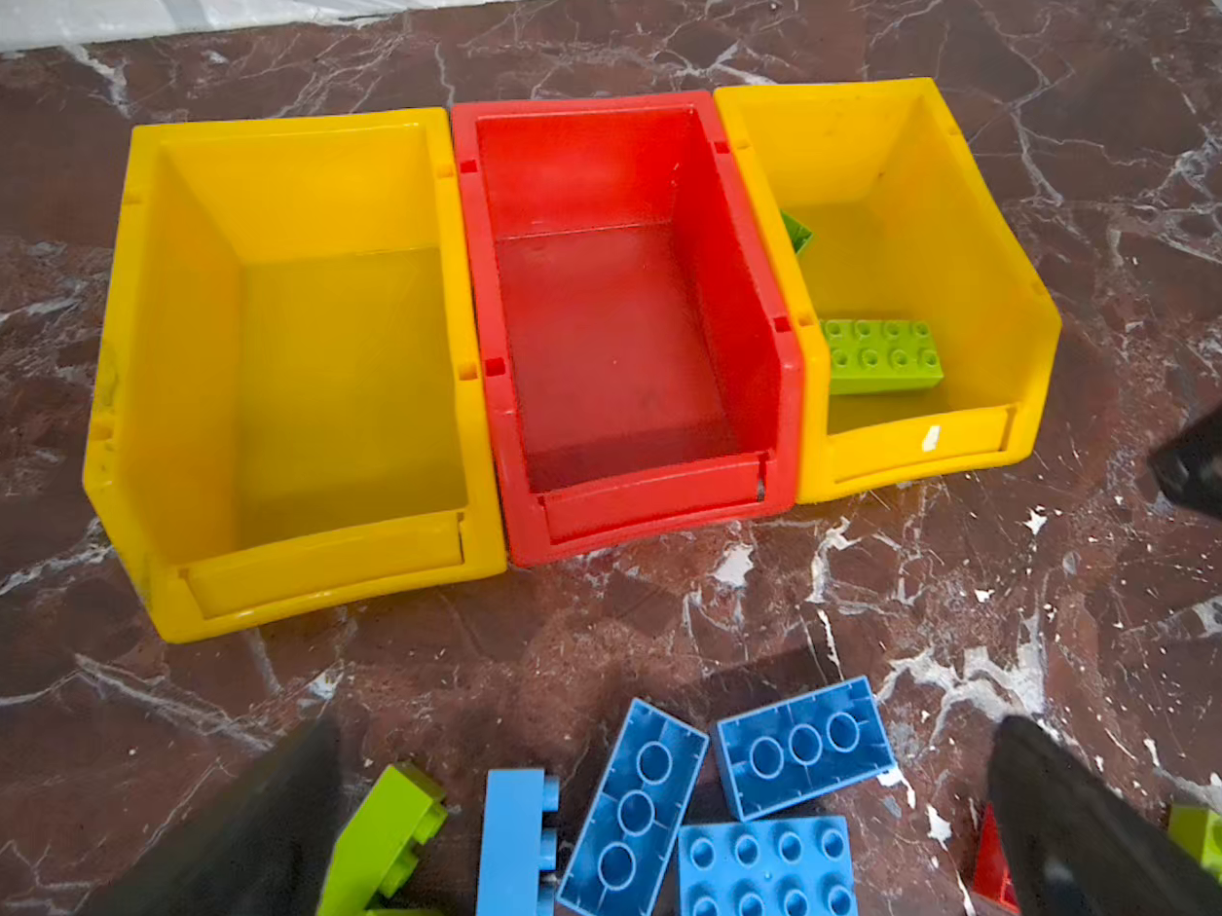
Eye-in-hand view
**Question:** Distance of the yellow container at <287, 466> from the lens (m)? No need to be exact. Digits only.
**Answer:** 0.29

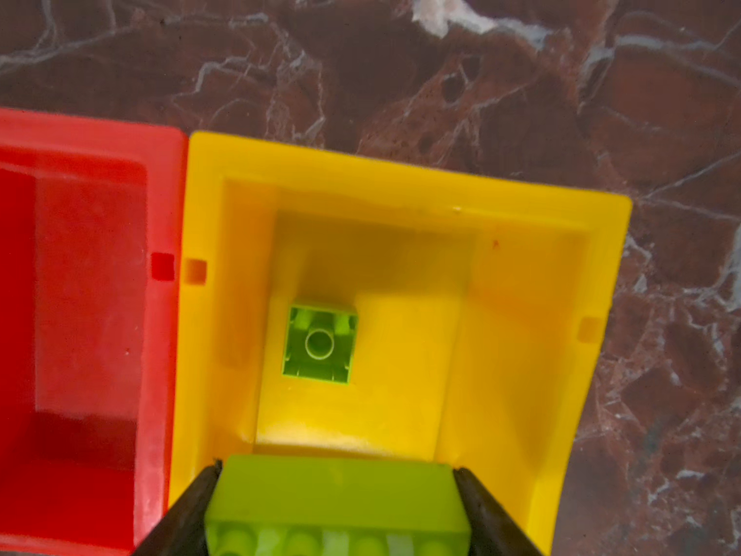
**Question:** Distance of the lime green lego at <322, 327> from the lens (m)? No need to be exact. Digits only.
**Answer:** 0.14

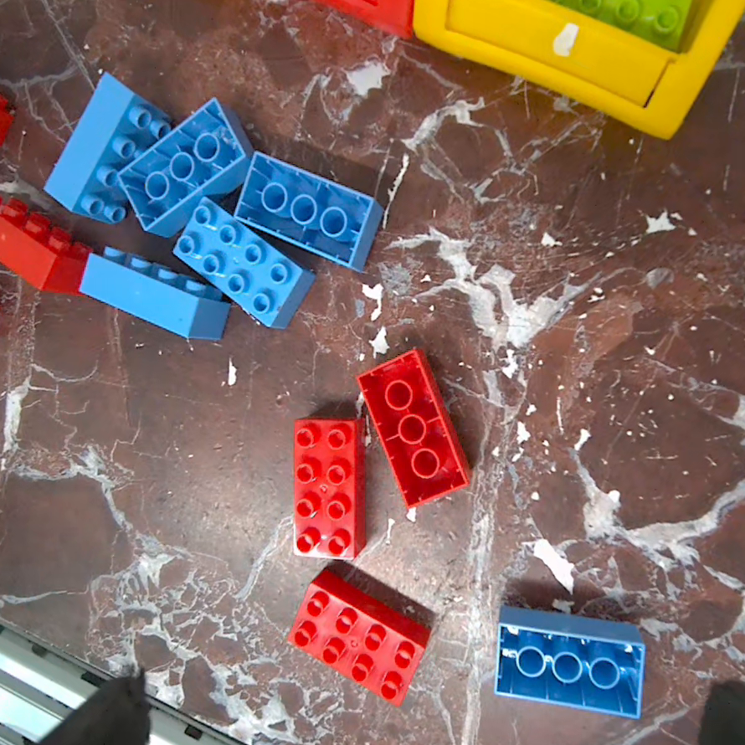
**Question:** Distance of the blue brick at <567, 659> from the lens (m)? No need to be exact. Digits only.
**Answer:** 0.26

